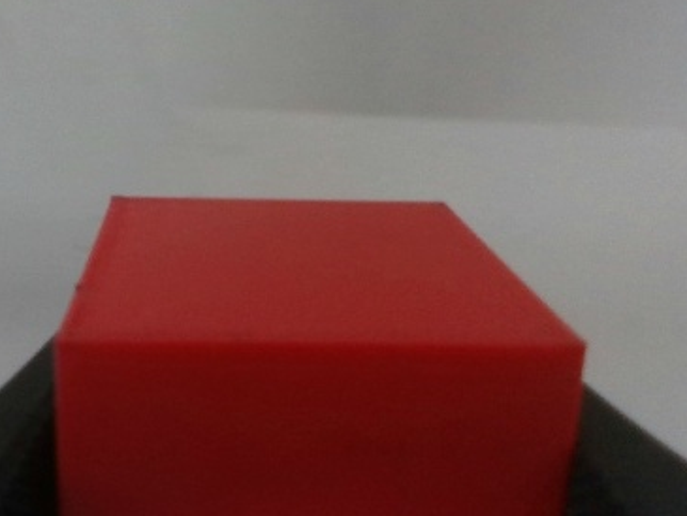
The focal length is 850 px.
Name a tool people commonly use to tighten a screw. A screwdriver
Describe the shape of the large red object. It is a box-like block with flat faces and straight edges, much like a cube.
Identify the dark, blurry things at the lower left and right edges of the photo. Probably the gripper's fingers
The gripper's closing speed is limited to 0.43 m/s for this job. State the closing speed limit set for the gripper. 0.43 m/s
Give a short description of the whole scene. A plain red block fills much of the lower part of the view, seen close up from the front and slightly above. Dark, blurry shapes sit on either side of it near the bottom. The background is pale grey and empty.
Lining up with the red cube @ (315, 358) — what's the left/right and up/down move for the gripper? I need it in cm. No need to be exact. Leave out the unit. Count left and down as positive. [0, -2]
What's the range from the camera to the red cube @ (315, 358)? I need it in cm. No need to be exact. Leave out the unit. 10
